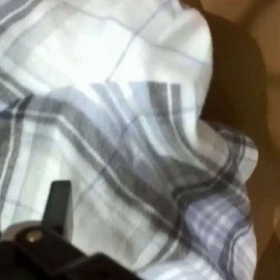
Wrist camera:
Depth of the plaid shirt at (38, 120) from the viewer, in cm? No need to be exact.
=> Approximately 19cm
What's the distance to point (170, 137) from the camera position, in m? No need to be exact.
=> Approximately 0.20m
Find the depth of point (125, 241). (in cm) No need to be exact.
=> Approximately 19cm
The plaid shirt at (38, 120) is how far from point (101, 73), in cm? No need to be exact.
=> Approximately 4cm
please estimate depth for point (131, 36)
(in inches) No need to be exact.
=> Approximately 8in
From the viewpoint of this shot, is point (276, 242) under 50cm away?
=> Yes
